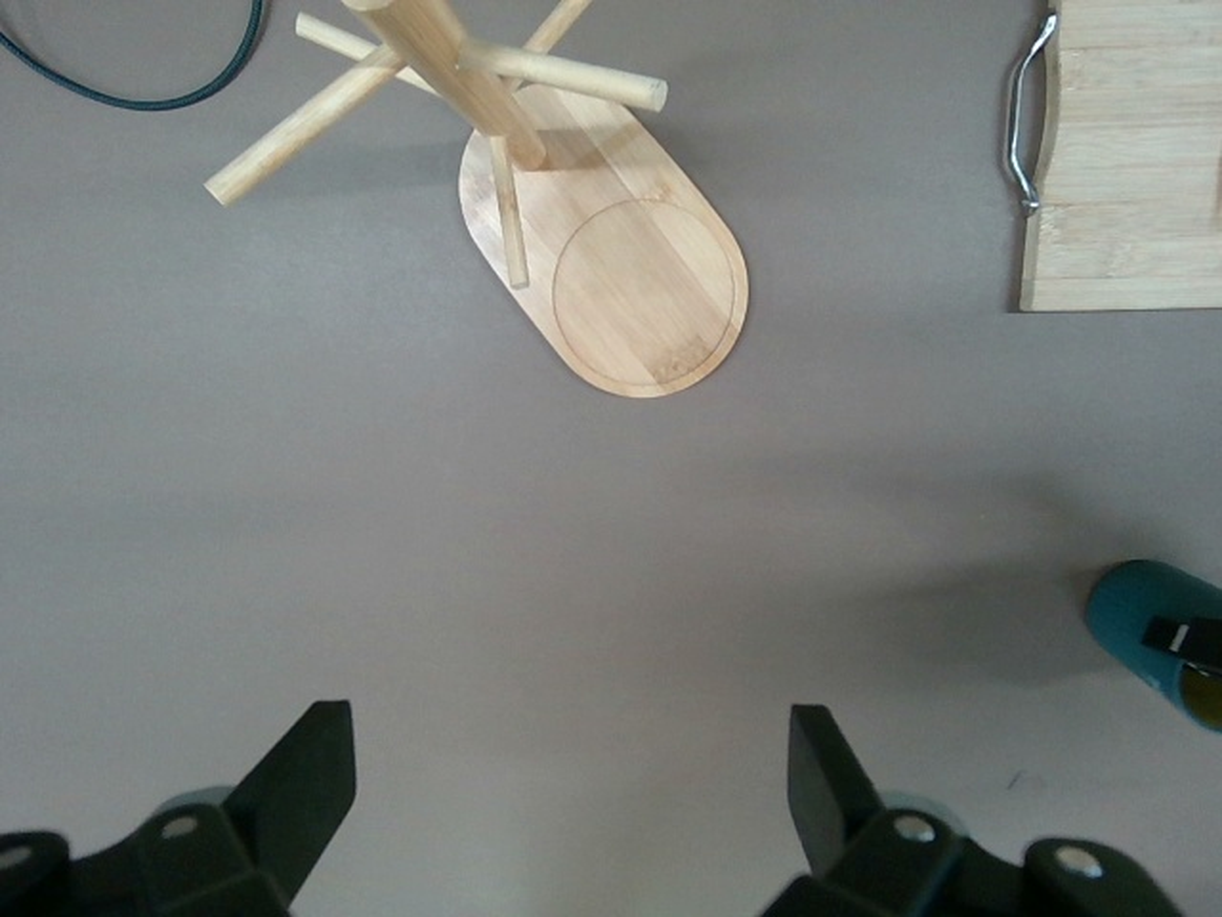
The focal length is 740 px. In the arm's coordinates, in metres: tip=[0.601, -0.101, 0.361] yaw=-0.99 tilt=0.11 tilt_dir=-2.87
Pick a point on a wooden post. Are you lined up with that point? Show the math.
Wooden post: pixel (422, 29)
Where the gripper would land: (619, 456)
Gap right in the picture ≈ -0.052 m
Gap up in the picture ≈ 0.186 m
Picture right, in the arm's axes = (cos(yaw), sin(yaw)) = (cos(-0.99), sin(-0.99)) = (0.549, -0.836)
Picture up, in the arm's axes = (-sin(yaw), cos(yaw)) = (0.836, 0.549)
Move = gap right · picture right + gap up · picture up = -0.052 · (0.549, -0.836) + 0.186 · (0.836, 0.549) = (0.127, 0.146) m
Target = tip + move = (0.601, -0.101) + (0.127, 0.146) = (0.728, 0.045) m
Length of the move = √(0.127² + 0.146²) = 0.194 m
Lined up (within 0.02 m)? 0.194 ≥ 0.02, so no
